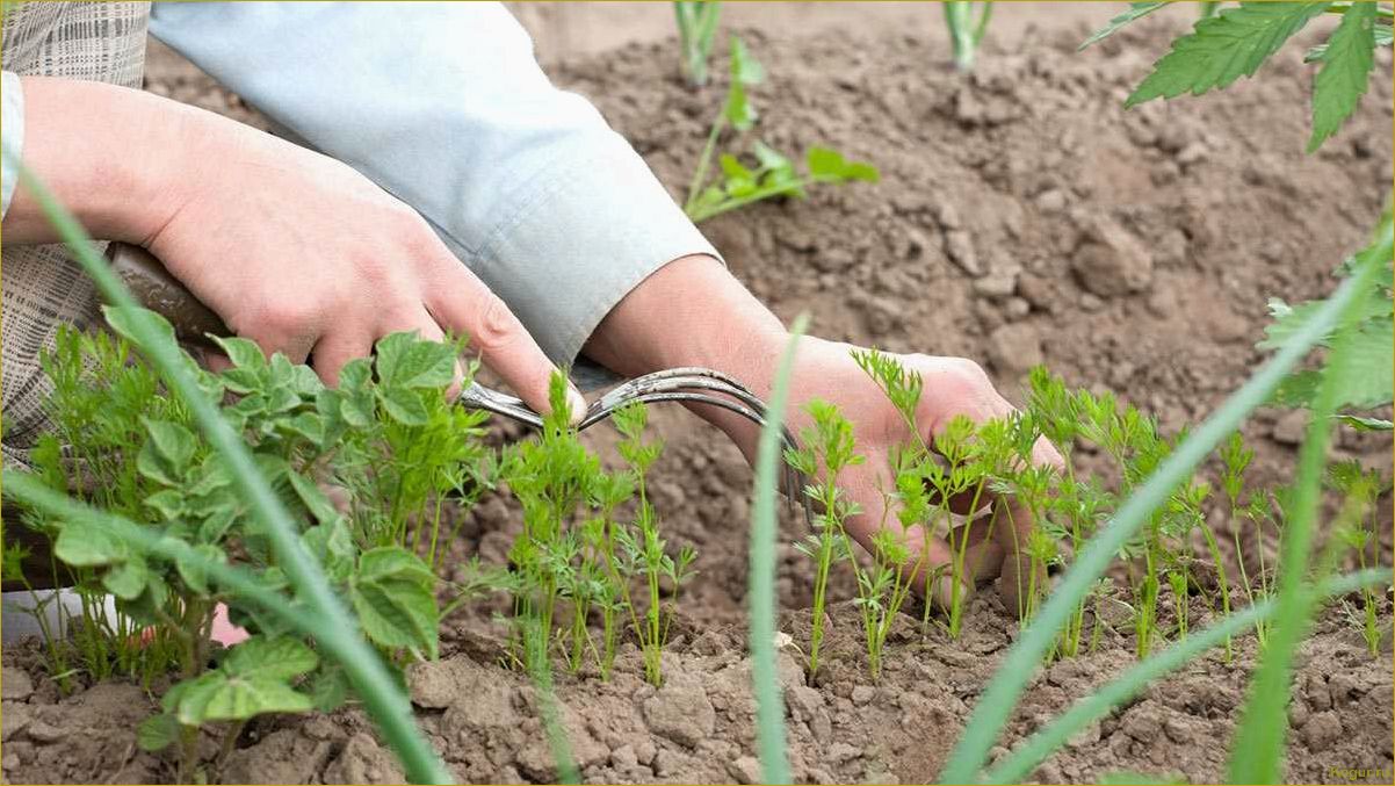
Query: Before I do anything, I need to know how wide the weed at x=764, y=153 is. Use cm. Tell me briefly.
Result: Approximately 8.9 cm.
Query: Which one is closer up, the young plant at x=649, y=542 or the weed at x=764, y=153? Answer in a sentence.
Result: The young plant is the nearer one.
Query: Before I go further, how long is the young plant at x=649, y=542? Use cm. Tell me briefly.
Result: Somewhere around 9.1 cm.
